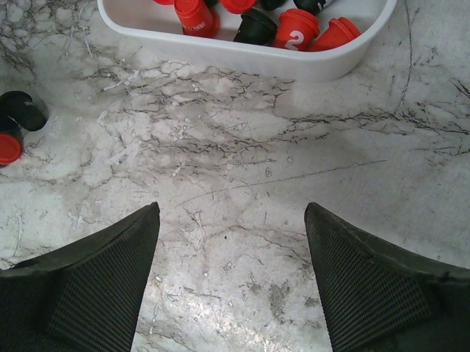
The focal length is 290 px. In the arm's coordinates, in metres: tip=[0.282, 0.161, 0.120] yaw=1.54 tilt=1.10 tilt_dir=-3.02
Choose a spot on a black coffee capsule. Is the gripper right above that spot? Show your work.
Black coffee capsule: pixel (257, 29)
Going straight down, the gripper lands at: (266, 221)
Offset right in the image ~ 0.004 m
Offset up in the image ~ 0.156 m
Image right, in the arm's axes = (cos(yaw), sin(yaw)) = (cos(1.54), sin(1.54)) = (0.031, 1.000)
Image up, in the arm's axes = (-sin(yaw), cos(yaw)) = (-1.000, 0.031)
Move = offset right * image right + offset up * image up = 0.004 * (0.031, 1.000) + 0.156 * (-1.000, 0.031) = (-0.156, 0.009) m
Goal = tip + move = (0.282, 0.161) + (-0.156, 0.009) = (0.126, 0.170) m
Length of the move = sqrt((-0.156)**2 + 0.009**2) = 0.156 m
Lined up (within 0.02 m)? 0.156 >= 0.02, so no
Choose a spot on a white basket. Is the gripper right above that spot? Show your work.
White basket: pixel (149, 21)
Going straight down, the gripper lands at: (266, 221)
Offset right in the image ~ -0.118 m
Offset up in the image ~ 0.211 m
Image right, in the arm's axes = (cos(yaw), sin(yaw)) = (cos(1.54), sin(1.54)) = (0.031, 1.000)
Image up, in the arm's axes = (-sin(yaw), cos(yaw)) = (-1.000, 0.031)
Move = offset right * image right + offset up * image up = -0.118 * (0.031, 1.000) + 0.211 * (-1.000, 0.031) = (-0.215, -0.111) m
Goal = tip + move = (0.282, 0.161) + (-0.215, -0.111) = (0.067, 0.050) m
Length of the move = sqrt((-0.215)**2 + (-0.111)**2) = 0.242 m
Lined up (within 0.02 m)? 0.242 >= 0.02, so no
